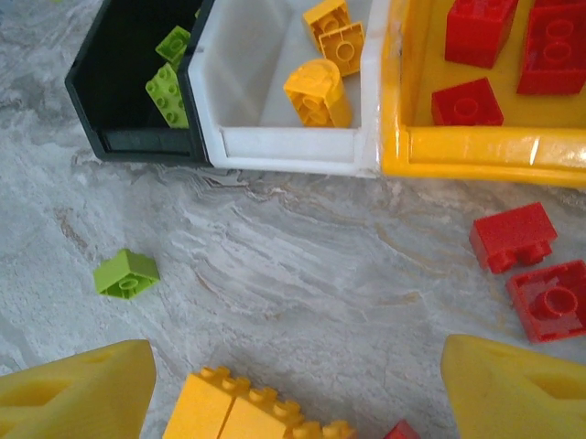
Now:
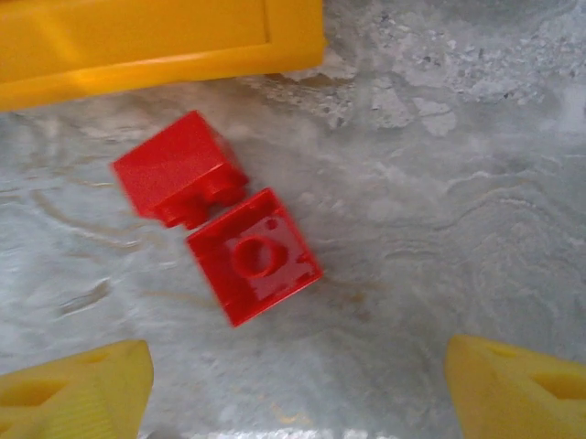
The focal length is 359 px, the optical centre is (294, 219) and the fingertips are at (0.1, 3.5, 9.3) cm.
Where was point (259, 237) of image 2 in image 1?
[563, 289]
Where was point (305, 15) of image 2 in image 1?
out of view
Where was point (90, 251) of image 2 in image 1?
[408, 270]
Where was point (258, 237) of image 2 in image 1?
[562, 289]
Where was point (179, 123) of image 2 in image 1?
[528, 207]
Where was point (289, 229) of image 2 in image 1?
[582, 290]
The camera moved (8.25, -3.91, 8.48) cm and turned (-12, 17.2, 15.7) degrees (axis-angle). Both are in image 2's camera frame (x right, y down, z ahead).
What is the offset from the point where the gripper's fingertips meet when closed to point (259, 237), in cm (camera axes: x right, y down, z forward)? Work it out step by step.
In image 1: (563, 289)
Lens distortion: small
Without the rotation = (563, 289) rotated by (12, -17.2, -15.7) degrees = (421, 158)
Parallax in x = 421 − 259 = 162 px
Pixels from centre = 421 − 294 = 127 px
Depth = (focal length × move right − pixels from centre × move ahead) / parallax = (359 × 8.25 − 127 × 8.48) / 162 = (2961.75 − 1076.96) / 162 = 1884.79 / 162 = 11.6 cm
Right of the camera = (x − centre x) × depth / focal length = (259 − 294) × 11.6 / 359 = -1.1 cm
Down from the camera = (y − centre y) × depth / focal length = (237 − 219) × 11.6 / 359 = 0.6 cm
Offset = (right, down, depth) − fingertips = (-1.1, 0.6, 11.6) − (0.1, 3.5, 9.3) = (-1.2, -2.9, 2.3) cm
Between the fingers? no
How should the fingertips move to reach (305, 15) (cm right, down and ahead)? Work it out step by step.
In image 1: out of view, so can't triangulate
Depth by eye ≈ 9.5 cm
Right of the camera = (x − centre x) × depth / focal length = (305 − 294) × 9.5 / 359 = 0.3 cm
Down from the camera = (y − centre y) × depth / focal length = (15 − 219) × 9.5 / 359 = -5.4 cm
Offset = (right, down, depth) − fingertips = (0.3, -5.4, 9.5) − (0.1, 3.5, 9.3) = (0.2, -8.9, 0.2) cm
Between the fingers? no
